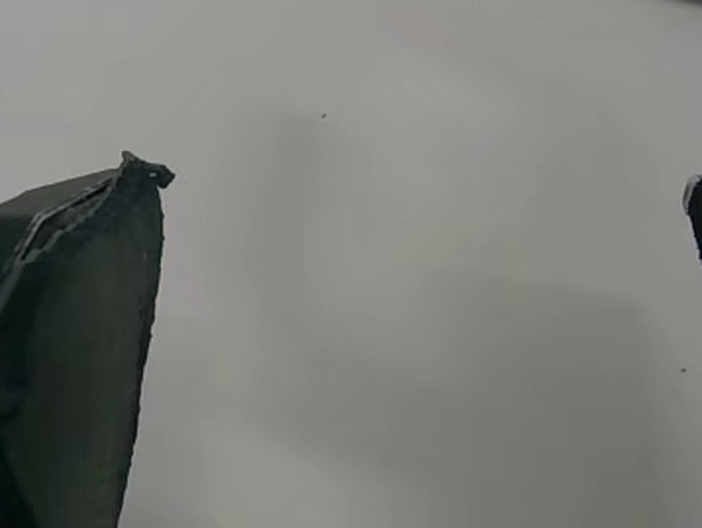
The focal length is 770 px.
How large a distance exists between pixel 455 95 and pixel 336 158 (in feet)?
0.076

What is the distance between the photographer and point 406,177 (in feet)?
0.404

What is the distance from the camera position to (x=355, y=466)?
10.8cm

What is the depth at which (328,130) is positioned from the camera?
0.127 m

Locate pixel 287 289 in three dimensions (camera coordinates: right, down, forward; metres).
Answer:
(-0.010, 0.004, 0.118)

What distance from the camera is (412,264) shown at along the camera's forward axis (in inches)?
4.63

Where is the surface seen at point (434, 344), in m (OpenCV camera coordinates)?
(0.012, 0.011, 0.112)

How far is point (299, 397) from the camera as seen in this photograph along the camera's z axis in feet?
0.368

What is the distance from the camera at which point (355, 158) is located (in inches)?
4.93

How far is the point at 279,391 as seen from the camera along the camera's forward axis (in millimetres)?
113

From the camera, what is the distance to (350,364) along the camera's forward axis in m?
0.113

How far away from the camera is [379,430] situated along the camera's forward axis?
109 millimetres

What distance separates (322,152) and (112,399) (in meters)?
0.060

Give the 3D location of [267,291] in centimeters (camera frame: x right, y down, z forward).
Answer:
(-1.3, 0.4, 11.8)

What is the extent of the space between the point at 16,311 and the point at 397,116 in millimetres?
79
